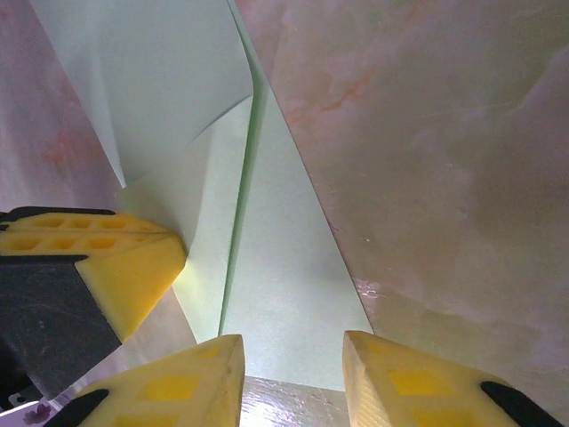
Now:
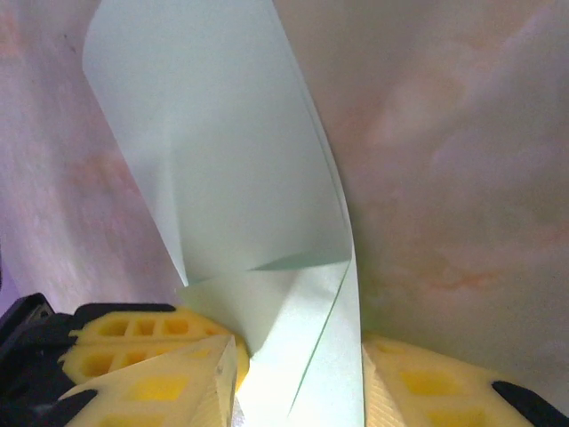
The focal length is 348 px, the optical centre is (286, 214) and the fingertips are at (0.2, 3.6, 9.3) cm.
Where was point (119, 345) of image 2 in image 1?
[50, 230]
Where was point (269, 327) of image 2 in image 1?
[198, 210]
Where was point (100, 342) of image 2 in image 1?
[30, 229]
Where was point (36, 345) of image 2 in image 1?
out of view
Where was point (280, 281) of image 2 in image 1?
[201, 148]
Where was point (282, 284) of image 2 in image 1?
[203, 150]
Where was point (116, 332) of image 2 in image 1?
[50, 224]
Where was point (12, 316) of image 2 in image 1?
out of view
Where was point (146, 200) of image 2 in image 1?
[85, 107]
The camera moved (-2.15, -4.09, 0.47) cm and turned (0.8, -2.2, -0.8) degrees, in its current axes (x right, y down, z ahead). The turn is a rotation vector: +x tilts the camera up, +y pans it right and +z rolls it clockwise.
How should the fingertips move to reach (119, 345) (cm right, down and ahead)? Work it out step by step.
Match in image 1: (50, 230)
Lens distortion: small
With the camera's turn undone = (50, 230) rotated by (-0.8, 2.2, 0.8) degrees = (69, 231)
Disparity in y = 231 − 345 = -114 px
Pixels from centre = 231 − 214 = 17 px
Depth = (focal length × move down − pixels from centre × move ahead) / disparity = (348 × (-4.09) − 17 × 0.47) / (-114) = (-1423.32 − 7.99) / (-114) = -1431.31 / (-114) = 12.6 cm
Right of the camera = (x − centre x) × depth / focal length = (119 − 286) × 12.6 / 348 = -6.0 cm
Down from the camera = (y − centre y) × depth / focal length = (345 − 214) × 12.6 / 348 = 4.7 cm
From the fingertips = (right, down, depth) − fingertips = (-6.0, 4.7, 12.6) − (0.2, 3.6, 9.3) = (-6.2, 1.1, 3.3) cm
Between the fingers? no
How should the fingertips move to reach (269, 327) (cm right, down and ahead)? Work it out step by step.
Match in image 1: (198, 210)
Lens distortion: small
With the camera's turn undone = (198, 210) rotated by (-0.8, 2.2, 0.8) degrees = (212, 214)
Disparity in y = 214 − 327 = -113 px
Pixels from centre = 214 − 214 = 0 px
Depth = (focal length × move down − pixels from centre × move ahead) / disparity = (348 × (-4.09) − 0 × 0.47) / (-113) = (-1423.32 − 0) / (-113) = -1423.32 / (-113) = 12.6 cm
Right of the camera = (x − centre x) × depth / focal length = (269 − 286) × 12.6 / 348 = -0.6 cm
Down from the camera = (y − centre y) × depth / focal length = (327 − 214) × 12.6 / 348 = 4.1 cm
From the fingertips = (right, down, depth) − fingertips = (-0.6, 4.1, 12.6) − (0.2, 3.6, 9.3) = (-0.8, 0.5, 3.3) cm
Between the fingers? no
